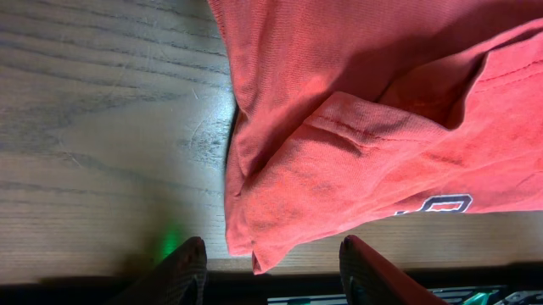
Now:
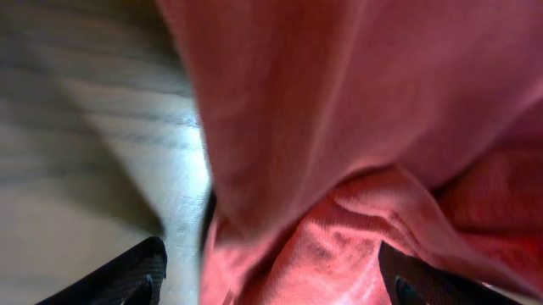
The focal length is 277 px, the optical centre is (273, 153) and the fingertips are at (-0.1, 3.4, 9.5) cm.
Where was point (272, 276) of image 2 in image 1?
[265, 170]
